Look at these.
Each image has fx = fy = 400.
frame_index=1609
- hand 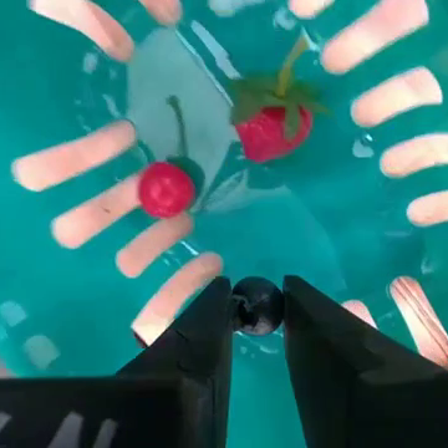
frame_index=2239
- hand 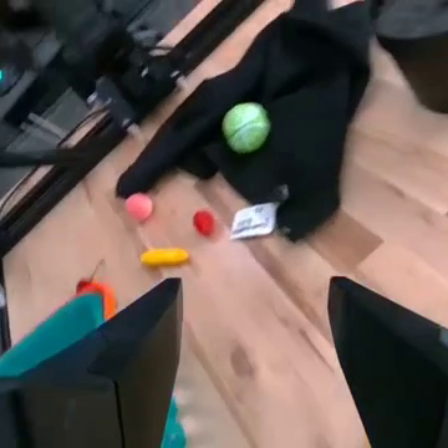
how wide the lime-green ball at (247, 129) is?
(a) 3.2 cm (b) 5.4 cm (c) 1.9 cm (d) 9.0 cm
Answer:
b
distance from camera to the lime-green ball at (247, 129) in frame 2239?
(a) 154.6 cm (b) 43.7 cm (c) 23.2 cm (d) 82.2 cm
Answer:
b
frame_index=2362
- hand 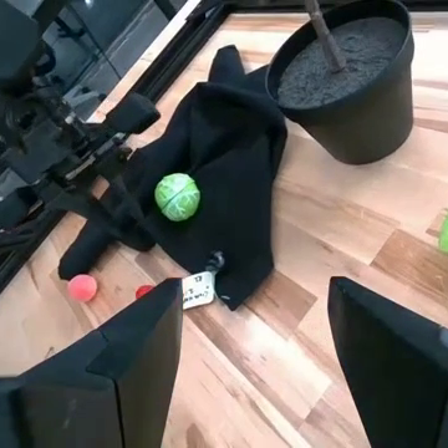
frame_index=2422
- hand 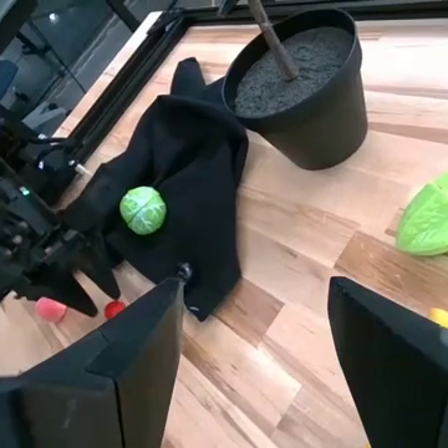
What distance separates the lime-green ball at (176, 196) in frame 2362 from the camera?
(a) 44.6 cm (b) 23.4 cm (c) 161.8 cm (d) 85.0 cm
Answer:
a
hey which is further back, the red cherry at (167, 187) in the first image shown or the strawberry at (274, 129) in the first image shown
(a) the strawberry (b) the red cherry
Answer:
b
